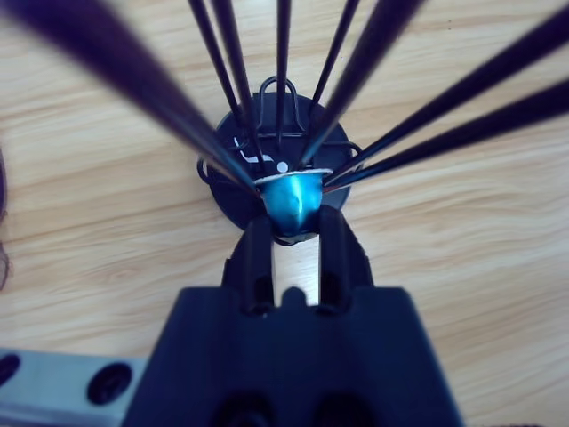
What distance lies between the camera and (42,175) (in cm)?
19.0

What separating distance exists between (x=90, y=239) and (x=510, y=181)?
1.114ft

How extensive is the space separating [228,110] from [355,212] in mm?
124

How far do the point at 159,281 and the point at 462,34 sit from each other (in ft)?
1.022

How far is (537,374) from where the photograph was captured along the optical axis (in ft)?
0.767

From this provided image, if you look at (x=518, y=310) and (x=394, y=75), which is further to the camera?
(x=518, y=310)

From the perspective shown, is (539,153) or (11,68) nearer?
(11,68)

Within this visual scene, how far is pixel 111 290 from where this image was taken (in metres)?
0.199

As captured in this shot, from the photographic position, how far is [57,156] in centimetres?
19.1

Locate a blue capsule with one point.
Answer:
(292, 203)

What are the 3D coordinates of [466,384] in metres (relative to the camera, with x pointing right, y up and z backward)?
(0.152, -0.138, -0.228)

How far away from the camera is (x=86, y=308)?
0.649ft

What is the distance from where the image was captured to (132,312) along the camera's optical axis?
0.659 ft

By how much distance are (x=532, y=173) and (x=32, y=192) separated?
400 millimetres

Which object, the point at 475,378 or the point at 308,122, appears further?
the point at 475,378

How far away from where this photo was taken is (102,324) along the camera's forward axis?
199mm

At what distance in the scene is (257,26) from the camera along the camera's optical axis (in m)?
0.197

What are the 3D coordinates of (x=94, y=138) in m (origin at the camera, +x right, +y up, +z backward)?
(-0.145, 0.065, -0.192)
